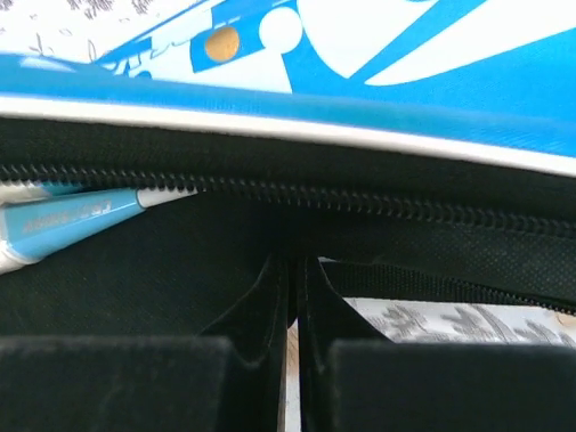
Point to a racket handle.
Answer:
(49, 228)

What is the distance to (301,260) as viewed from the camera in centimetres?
13.5

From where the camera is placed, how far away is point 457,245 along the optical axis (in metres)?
0.13

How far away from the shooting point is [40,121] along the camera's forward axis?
78 millimetres

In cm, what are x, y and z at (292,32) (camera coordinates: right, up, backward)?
(0.1, 5.6, -13.4)

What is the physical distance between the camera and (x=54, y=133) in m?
0.08

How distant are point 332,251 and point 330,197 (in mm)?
64

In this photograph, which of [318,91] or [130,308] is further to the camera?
[130,308]

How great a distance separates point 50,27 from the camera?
22.6 cm

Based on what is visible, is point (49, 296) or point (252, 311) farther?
point (49, 296)

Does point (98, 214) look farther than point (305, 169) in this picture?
Yes

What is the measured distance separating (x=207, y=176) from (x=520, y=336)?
0.610 feet

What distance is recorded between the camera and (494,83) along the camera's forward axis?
121 mm

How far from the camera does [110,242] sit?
16.8cm

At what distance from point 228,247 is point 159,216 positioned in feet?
0.09

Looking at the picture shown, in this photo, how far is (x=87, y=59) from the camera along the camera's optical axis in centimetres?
22.4

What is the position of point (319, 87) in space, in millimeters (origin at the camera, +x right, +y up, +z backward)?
(9, 38, -131)

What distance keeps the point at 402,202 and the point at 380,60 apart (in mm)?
64
